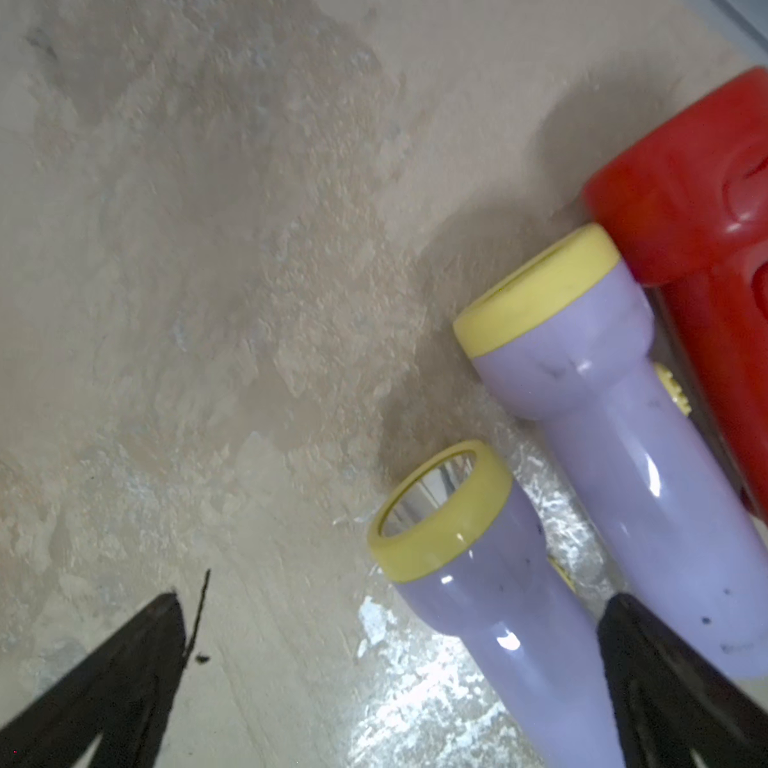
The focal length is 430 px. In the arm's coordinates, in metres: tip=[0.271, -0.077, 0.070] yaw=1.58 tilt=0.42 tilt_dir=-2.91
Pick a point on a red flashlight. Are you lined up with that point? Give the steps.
Red flashlight: pixel (698, 201)
Spot straight below the gripper: (404, 579)
Error right in the image ≈ 0.067 m
Error up in the image ≈ 0.089 m
Image right, in the arm's axes = (cos(yaw), sin(yaw)) = (cos(1.58), sin(1.58)) = (-0.009, 1.000)
Image up, in the arm's axes = (-sin(yaw), cos(yaw)) = (-1.000, -0.009)
Move = error right × image right + error up × image up = 0.067 × (-0.009, 1.000) + 0.089 × (-1.000, -0.009) = (-0.090, 0.066) m
Target = tip + move = (0.271, -0.077) + (-0.090, 0.066) = (0.181, -0.011) m
Distance to move = √((-0.090)² + 0.066²) = 0.112 m
Lined up (within 0.02 m)? 0.112 ≥ 0.02, so no
